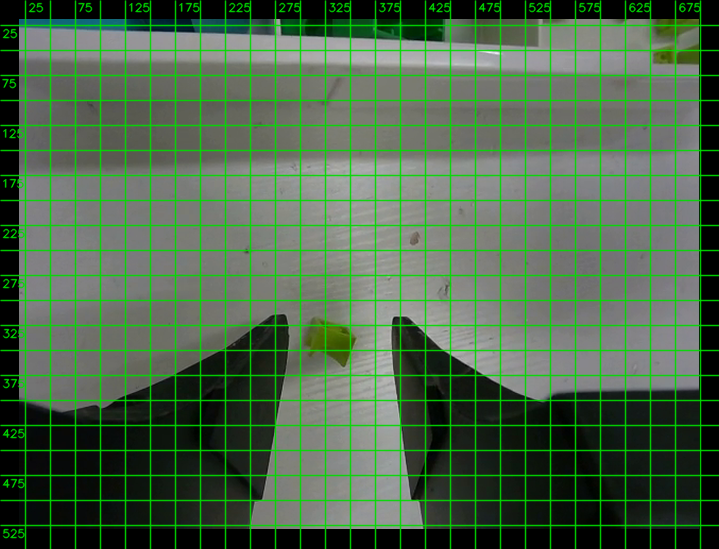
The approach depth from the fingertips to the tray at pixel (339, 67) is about 2.7 cm.
